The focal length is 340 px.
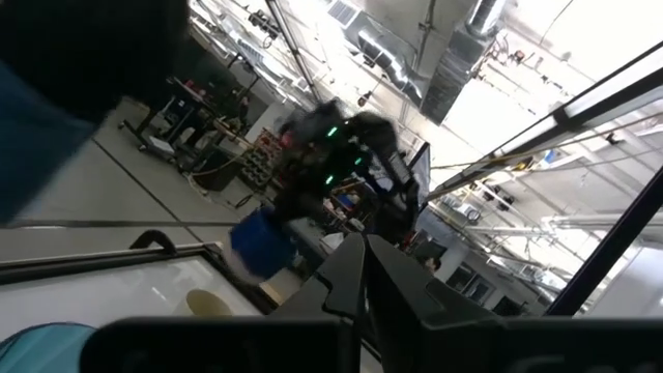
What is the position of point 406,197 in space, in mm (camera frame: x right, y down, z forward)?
(163, 17, 760)

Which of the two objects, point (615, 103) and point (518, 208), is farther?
point (518, 208)

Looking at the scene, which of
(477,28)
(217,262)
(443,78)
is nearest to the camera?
(217,262)

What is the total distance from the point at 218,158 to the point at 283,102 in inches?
51.47

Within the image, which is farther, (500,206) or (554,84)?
(500,206)

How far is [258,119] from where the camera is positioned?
16.572ft

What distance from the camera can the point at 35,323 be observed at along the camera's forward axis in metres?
0.386

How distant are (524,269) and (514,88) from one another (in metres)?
2.529

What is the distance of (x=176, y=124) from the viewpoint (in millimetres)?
4632

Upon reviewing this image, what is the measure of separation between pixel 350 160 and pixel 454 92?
341.0 centimetres

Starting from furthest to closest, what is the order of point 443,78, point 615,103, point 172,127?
point 172,127
point 443,78
point 615,103

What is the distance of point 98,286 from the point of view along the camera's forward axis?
50.2cm

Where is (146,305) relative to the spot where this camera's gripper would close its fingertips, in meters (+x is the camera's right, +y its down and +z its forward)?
(-0.313, 0.167, 0.426)

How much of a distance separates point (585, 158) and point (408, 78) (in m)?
2.097

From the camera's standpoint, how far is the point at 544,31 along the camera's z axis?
2.665 m

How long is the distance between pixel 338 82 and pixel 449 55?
214.2cm

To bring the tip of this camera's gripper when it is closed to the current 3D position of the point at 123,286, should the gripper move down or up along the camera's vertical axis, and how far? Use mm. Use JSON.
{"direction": "down", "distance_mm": 139}

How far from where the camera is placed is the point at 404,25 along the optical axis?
3.625m

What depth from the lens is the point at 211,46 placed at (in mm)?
4935

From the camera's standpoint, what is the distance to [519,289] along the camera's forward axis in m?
4.457

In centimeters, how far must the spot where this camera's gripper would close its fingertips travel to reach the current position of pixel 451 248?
501.1

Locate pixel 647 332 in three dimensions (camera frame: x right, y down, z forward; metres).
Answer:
(0.033, 0.015, 0.035)

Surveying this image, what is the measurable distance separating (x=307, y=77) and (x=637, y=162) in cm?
407.4

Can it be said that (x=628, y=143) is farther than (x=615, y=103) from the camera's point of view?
Yes

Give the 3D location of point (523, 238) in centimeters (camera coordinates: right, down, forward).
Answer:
(258.3, 66.8, 455.1)

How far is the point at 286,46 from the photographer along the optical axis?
16.584 feet

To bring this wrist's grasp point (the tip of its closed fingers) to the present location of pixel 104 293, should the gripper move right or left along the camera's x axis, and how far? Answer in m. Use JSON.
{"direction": "left", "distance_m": 0.354}
